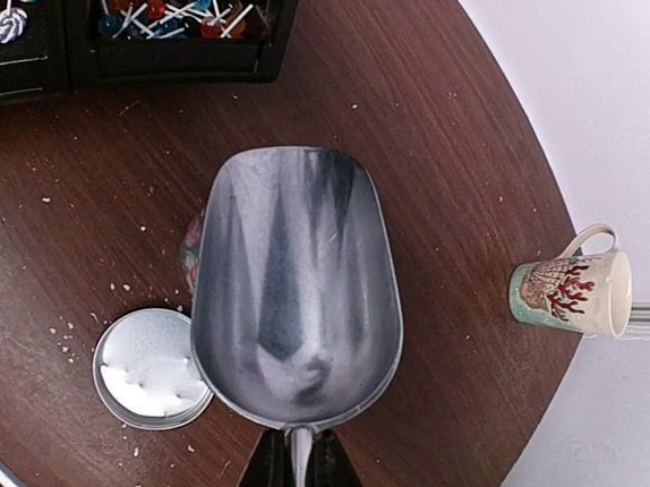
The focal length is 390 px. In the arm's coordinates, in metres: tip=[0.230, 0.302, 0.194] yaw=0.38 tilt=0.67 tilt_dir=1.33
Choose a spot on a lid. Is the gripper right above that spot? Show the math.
Lid: pixel (150, 384)
Going straight down, the gripper lands at: (190, 347)
Gap right in the image ≈ -0.031 m
Gap up in the image ≈ -0.026 m
Image right, in the arm's axes = (cos(yaw), sin(yaw)) = (cos(0.38), sin(0.38)) = (0.929, 0.371)
Image up, in the arm's axes = (-sin(yaw), cos(yaw)) = (-0.371, 0.929)
Move = gap right × image right + gap up × image up = -0.031 × (0.929, 0.371) + (-0.026) × (-0.371, 0.929) = (-0.019, -0.036) m
Goal = tip + move = (0.230, 0.302) + (-0.019, -0.036) = (0.211, 0.266) m
Distance to move = √((-0.019)² + (-0.036)²) = 0.041 m
Lined up (within 0.02 m)? 0.041 ≥ 0.02, so no
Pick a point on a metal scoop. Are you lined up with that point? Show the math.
Metal scoop: pixel (299, 324)
Going straight down, the gripper lands at: (190, 347)
Gap right in the image ≈ 0.009 m
Gap up in the image ≈ 0.031 m
Image right, in the arm's axes = (cos(yaw), sin(yaw)) = (cos(0.38), sin(0.38)) = (0.929, 0.371)
Image up, in the arm's axes = (-sin(yaw), cos(yaw)) = (-0.371, 0.929)
Move = gap right × image right + gap up × image up = 0.009 × (0.929, 0.371) + 0.031 × (-0.371, 0.929) = (-0.003, 0.032) m
Goal = tip + move = (0.230, 0.302) + (-0.003, 0.032) = (0.227, 0.334) m
Distance to move = √((-0.003)² + 0.032²) = 0.032 m
Lined up (within 0.02 m)? 0.032 ≥ 0.02, so no
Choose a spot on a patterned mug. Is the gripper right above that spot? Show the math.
Patterned mug: pixel (571, 292)
Going straight down, the gripper lands at: (190, 347)
Gap right in the image ≈ 0.364 m
Gap up in the image ≈ 0.021 m
Image right, in the arm's axes = (cos(yaw), sin(yaw)) = (cos(0.38), sin(0.38)) = (0.929, 0.371)
Image up, in the arm's axes = (-sin(yaw), cos(yaw)) = (-0.371, 0.929)
Move = gap right × image right + gap up × image up = 0.364 × (0.929, 0.371) + 0.021 × (-0.371, 0.929) = (0.330, 0.155) m
Goal = tip + move = (0.230, 0.302) + (0.330, 0.155) = (0.560, 0.457) m
Distance to move = √(0.330² + 0.155²) = 0.365 m
Lined up (within 0.02 m)? 0.365 ≥ 0.02, so no
